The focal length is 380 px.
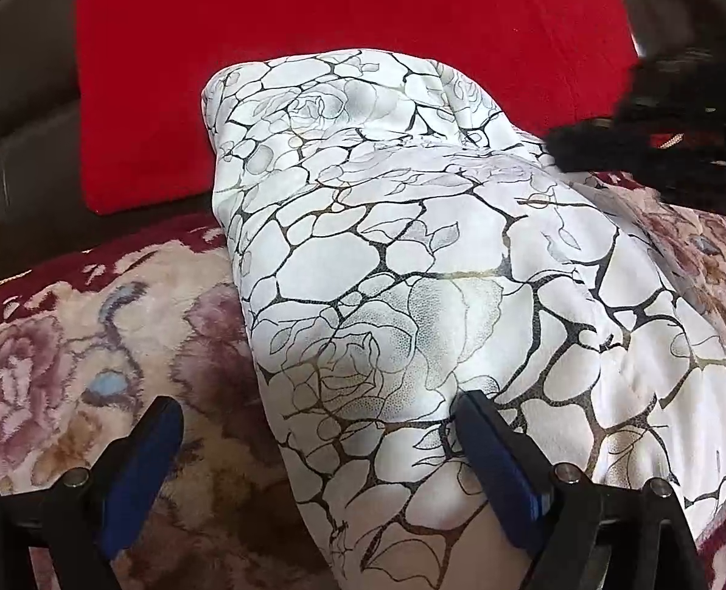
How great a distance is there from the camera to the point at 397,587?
86 millimetres

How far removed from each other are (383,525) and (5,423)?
22.2 centimetres

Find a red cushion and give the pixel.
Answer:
[346,30]

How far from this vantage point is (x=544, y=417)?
0.102 metres

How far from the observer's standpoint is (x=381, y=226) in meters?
0.139

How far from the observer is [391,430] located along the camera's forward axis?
0.110 meters

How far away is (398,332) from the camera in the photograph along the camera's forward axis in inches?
4.78

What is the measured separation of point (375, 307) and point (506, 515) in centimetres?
7.8

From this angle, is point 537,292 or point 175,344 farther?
point 175,344

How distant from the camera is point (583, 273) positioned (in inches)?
4.81

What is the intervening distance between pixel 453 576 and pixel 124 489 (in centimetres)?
8.8

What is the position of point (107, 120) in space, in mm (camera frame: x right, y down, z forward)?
(-229, -164, 257)

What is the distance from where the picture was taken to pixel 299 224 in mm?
150

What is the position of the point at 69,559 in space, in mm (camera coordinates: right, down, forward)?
(-49, 48, 37)

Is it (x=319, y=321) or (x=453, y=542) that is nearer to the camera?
(x=453, y=542)

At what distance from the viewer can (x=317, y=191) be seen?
0.510 feet

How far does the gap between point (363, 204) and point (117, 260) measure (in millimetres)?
208

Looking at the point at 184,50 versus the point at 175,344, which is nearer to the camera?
the point at 175,344

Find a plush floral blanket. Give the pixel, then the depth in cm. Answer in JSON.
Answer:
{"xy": [11, 396], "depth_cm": 15.2}
